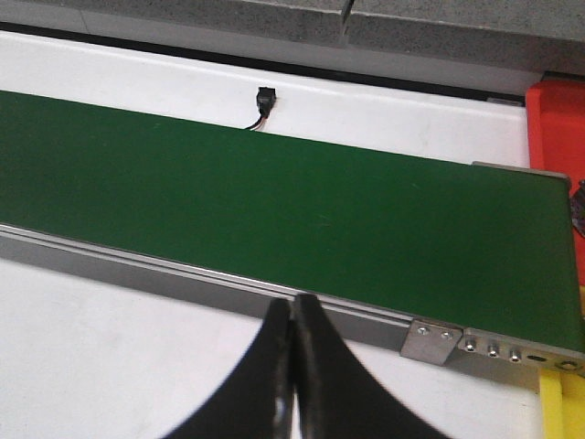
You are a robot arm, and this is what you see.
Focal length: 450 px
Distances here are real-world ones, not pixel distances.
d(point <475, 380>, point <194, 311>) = 23.3 centimetres
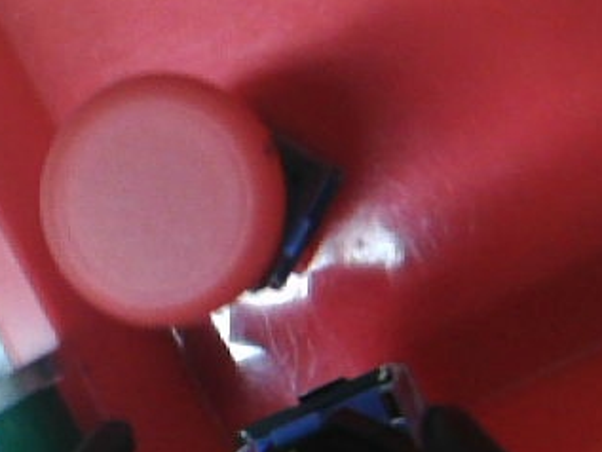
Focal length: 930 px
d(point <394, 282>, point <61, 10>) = 10.0 centimetres
